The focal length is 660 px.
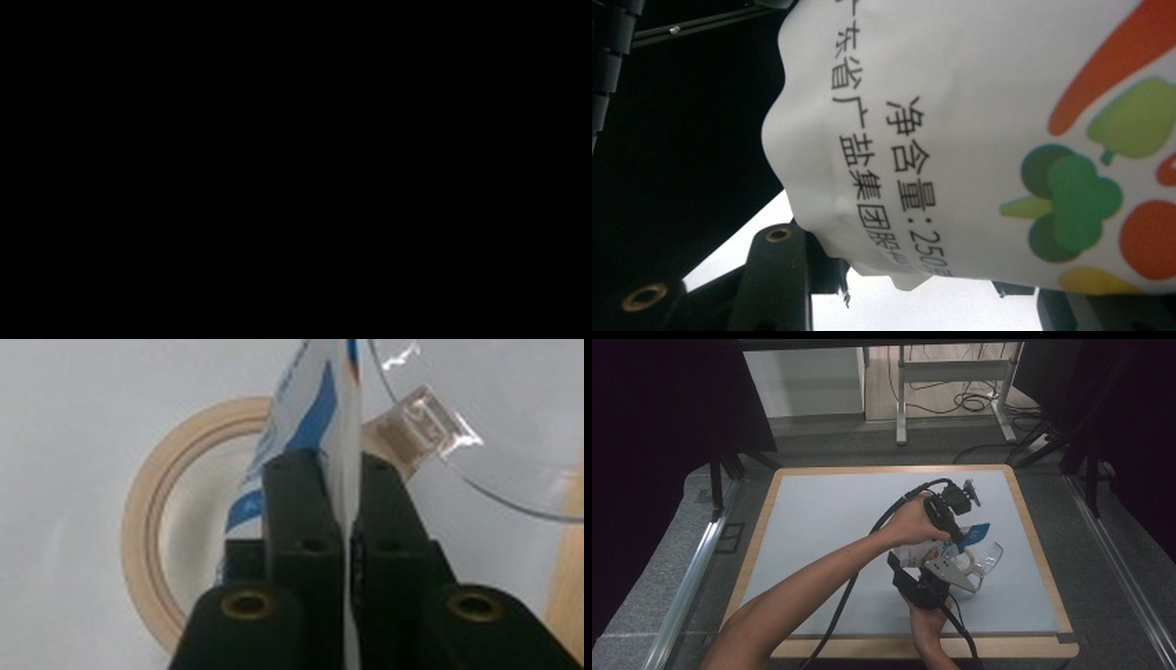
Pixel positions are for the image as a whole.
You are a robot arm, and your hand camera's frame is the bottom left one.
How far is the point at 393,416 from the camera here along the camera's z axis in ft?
0.592

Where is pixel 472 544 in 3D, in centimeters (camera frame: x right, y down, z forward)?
(7.8, 1.7, 28.4)

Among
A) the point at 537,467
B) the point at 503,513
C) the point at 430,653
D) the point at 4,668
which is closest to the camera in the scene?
the point at 430,653

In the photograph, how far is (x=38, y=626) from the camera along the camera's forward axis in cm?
25.2

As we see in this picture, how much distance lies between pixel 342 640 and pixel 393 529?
0.018m

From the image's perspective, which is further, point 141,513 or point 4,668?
point 4,668

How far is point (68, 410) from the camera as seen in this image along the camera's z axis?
26.5 cm

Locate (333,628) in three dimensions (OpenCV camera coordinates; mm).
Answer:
(6, 17, 89)

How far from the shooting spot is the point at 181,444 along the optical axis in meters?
0.176

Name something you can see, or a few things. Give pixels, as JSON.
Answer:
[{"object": "packet", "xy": [326, 340]}]

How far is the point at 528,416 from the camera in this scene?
0.298 m

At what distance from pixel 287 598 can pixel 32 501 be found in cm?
20.5

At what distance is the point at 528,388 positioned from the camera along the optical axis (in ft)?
0.985

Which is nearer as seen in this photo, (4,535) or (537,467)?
(537,467)

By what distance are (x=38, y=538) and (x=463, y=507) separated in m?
0.176

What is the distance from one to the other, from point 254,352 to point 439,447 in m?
0.132

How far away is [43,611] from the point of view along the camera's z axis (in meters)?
0.253

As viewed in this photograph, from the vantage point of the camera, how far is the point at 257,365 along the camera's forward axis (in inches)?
11.04
